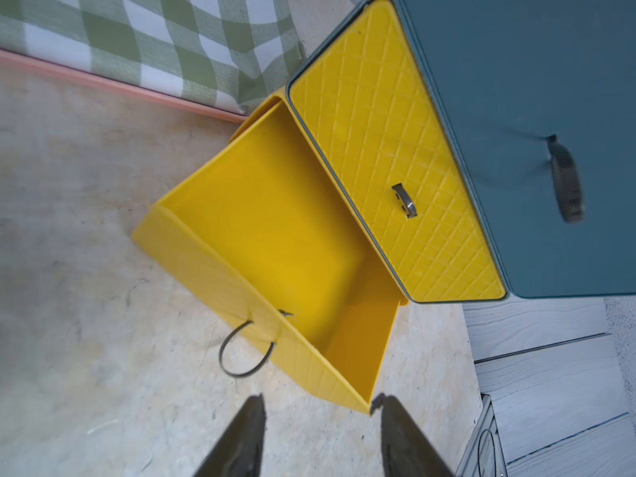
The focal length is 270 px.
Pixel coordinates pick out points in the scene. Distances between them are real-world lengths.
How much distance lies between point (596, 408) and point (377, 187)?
0.609m

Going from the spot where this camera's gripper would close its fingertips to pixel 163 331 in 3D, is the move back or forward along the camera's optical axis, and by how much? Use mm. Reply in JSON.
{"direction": "forward", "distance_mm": 67}

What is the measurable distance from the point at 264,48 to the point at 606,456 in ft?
2.552

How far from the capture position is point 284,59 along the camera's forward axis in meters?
0.219

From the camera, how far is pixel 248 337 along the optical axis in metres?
0.190

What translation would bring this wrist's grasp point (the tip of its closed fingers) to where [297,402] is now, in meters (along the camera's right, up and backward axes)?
(-0.016, -0.076, -0.128)

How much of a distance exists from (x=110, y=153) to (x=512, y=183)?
223 millimetres

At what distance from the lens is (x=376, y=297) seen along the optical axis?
0.857 ft

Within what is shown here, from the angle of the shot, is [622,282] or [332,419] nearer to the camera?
[622,282]

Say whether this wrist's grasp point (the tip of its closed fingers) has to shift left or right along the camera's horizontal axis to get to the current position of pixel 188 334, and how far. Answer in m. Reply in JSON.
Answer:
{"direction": "left", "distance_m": 0.083}

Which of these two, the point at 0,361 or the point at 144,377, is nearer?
the point at 0,361

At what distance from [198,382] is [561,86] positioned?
0.763 ft

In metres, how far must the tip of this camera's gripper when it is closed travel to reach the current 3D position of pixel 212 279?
0.085

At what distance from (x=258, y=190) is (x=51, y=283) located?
13.9 cm

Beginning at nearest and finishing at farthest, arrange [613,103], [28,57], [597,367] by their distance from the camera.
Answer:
[613,103]
[28,57]
[597,367]

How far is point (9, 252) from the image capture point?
4.78 inches

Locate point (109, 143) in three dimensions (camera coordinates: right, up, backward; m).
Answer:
(-0.124, 0.052, -0.159)

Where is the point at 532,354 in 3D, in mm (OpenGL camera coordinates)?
(413, -210, -512)

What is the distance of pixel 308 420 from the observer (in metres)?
0.226

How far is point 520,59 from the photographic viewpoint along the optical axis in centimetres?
10.9

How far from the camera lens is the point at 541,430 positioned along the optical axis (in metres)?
0.512

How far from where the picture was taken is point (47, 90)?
0.143 metres

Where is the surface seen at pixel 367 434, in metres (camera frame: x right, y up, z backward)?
(0.052, -0.196, -0.276)

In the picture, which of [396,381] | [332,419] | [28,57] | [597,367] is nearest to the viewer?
[28,57]

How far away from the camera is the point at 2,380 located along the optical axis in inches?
4.40

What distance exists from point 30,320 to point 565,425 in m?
0.756

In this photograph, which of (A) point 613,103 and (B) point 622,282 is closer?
(A) point 613,103
